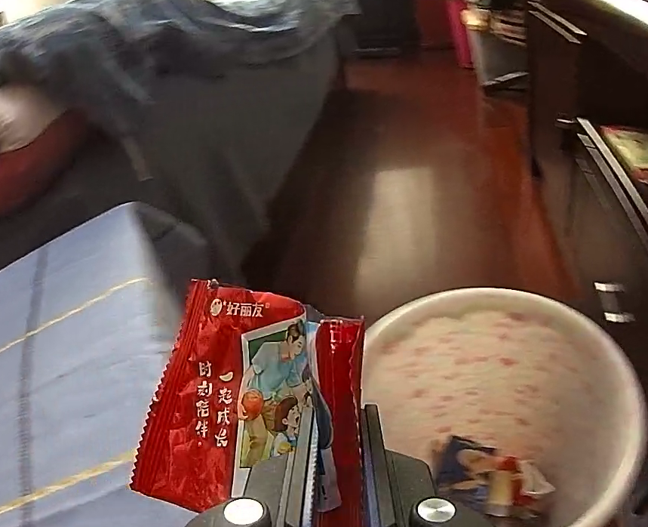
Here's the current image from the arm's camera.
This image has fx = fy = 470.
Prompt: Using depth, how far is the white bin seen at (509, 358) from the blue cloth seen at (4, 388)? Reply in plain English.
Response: About 420 millimeters, straight-line.

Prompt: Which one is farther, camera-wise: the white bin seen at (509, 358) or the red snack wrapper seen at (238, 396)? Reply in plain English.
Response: The white bin sits farther back.

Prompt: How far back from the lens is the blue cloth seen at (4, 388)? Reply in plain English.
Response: About 272 millimeters from the camera.

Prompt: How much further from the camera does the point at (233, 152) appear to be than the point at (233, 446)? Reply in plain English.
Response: Around 766 millimeters, I think.

